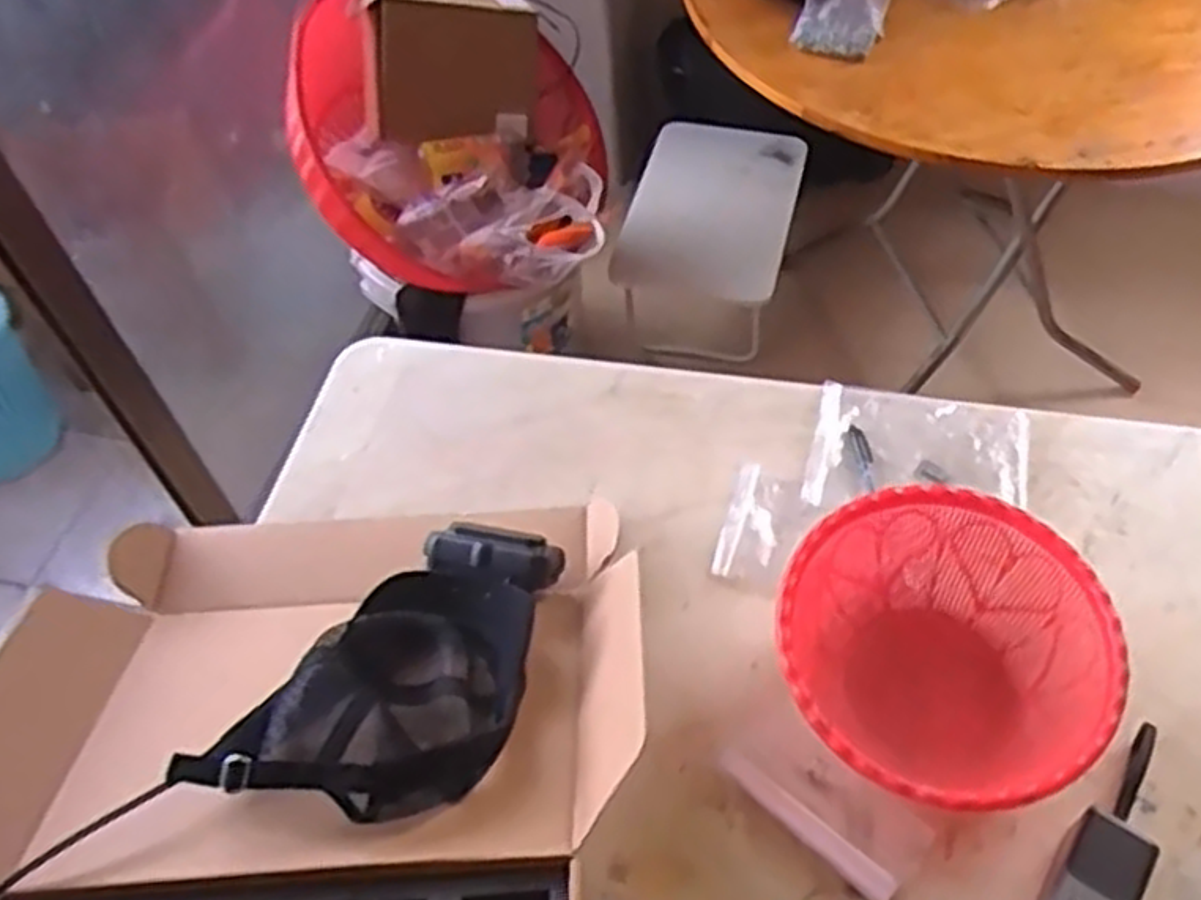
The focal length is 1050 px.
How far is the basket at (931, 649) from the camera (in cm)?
81.7
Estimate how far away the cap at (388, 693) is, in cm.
78.0
